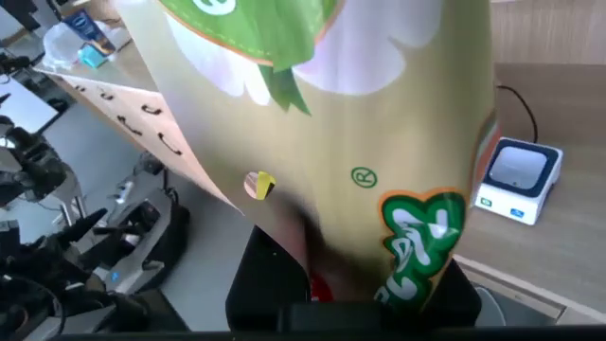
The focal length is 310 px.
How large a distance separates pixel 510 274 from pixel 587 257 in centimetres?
10.0

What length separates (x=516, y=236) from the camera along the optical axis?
1.565 ft

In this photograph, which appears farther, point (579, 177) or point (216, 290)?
point (216, 290)

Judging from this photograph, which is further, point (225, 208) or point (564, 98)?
point (225, 208)

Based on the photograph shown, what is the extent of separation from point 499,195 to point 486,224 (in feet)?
0.208

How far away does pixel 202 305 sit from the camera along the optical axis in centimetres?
149.7

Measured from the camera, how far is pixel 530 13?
0.532 meters

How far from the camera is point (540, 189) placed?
17.51 inches

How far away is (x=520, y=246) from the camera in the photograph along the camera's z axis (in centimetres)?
46.8

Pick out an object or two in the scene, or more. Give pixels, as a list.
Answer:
- snack bag (360,142)

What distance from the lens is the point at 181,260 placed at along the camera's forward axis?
173.7 centimetres

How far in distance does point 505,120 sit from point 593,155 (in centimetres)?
14.9

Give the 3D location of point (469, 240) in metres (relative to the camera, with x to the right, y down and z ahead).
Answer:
(0.283, 0.118, 0.504)

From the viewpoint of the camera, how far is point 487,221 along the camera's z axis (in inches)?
20.05

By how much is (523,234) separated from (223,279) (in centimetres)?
135.8

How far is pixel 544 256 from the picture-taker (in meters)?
0.447

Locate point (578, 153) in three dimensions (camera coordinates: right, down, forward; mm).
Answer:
(470, -26, 507)
